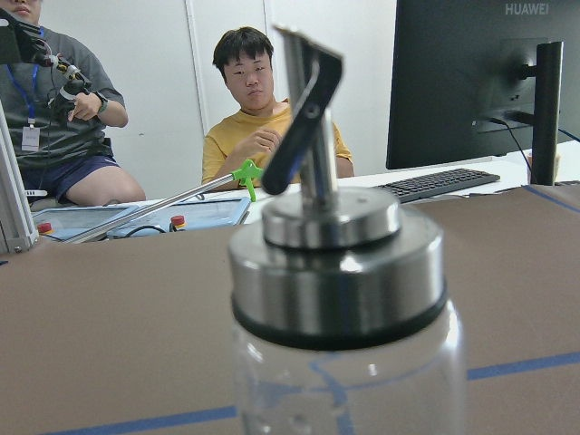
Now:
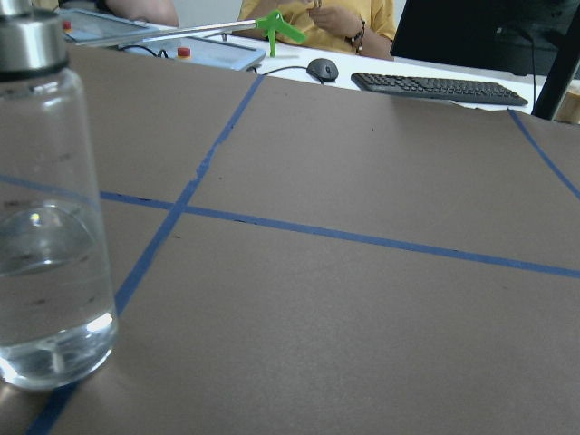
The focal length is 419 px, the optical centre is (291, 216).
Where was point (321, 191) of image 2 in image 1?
hidden
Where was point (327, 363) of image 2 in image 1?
out of view
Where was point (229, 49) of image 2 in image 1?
[214, 206]
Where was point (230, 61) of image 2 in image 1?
[223, 216]
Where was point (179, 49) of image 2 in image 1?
[173, 219]
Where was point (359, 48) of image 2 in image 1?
hidden
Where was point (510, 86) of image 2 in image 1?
[476, 167]
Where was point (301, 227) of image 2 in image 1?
[476, 371]
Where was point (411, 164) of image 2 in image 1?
[500, 262]
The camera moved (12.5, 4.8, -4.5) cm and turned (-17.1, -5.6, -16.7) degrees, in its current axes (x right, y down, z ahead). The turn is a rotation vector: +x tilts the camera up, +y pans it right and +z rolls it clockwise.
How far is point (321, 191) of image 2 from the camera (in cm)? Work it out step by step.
Match in image 1: hidden, so can't triangulate
Estimated depth ≈ 39.9 cm
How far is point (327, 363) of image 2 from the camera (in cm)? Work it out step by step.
Match in image 1: out of view, so can't triangulate
Estimated depth ≈ 24.1 cm
